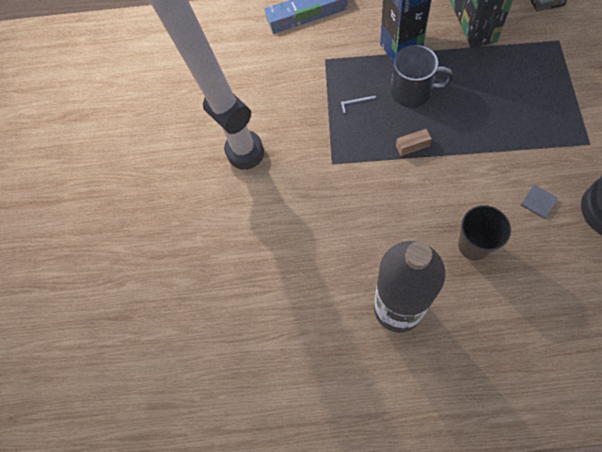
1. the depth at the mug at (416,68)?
99 cm.
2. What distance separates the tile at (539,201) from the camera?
87 cm.
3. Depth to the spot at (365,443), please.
77 cm.
